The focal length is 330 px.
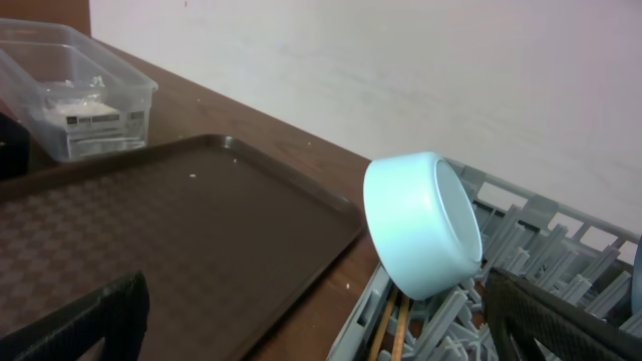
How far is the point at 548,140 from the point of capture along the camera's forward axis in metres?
0.50

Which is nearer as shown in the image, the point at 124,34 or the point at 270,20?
the point at 270,20

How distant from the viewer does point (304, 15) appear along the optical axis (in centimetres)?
61.4

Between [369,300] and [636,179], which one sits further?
[636,179]

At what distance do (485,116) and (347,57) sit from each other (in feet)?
0.86

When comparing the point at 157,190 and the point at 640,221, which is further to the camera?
the point at 640,221

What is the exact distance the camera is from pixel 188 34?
75.4 cm

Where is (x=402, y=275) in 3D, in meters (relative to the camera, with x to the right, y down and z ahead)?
(0.058, 0.065, 0.220)

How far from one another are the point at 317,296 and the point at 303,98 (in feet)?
1.48

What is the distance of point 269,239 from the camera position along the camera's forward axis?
37.3 cm

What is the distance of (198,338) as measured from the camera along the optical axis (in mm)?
253

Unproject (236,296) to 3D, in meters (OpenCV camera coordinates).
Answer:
(-0.074, 0.107, 0.295)

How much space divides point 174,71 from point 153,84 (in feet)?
1.43

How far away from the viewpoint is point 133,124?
431 millimetres

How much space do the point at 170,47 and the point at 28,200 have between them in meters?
0.58

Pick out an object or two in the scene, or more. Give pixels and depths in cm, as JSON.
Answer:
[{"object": "brown serving tray", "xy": [150, 250], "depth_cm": 31.5}, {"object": "white bowl", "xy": [421, 226], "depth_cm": 21.1}]

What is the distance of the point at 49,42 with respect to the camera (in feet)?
1.82

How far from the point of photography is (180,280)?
295 millimetres
